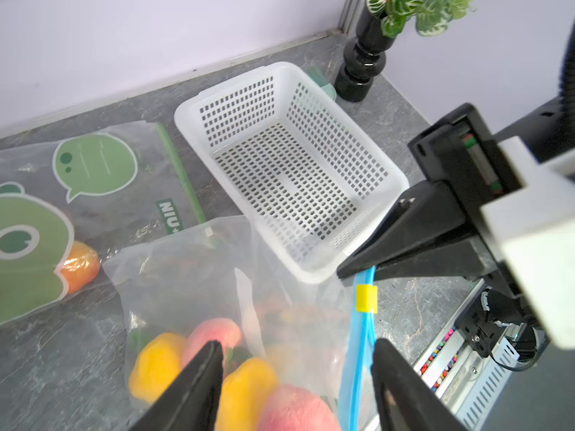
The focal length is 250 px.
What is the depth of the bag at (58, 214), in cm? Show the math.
Real size ≈ 21.4 cm
Opposite edges: (43, 143), (75, 292)
Size in pixels = sqrt((75 - 43)^2 + (292 - 143)^2) = 152 px
Depth = focal length * real size / size in pixels = 250 * 21.4 / 152 = 35.2 cm
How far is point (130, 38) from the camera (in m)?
0.471
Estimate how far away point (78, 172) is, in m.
0.367
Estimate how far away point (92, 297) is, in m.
0.362
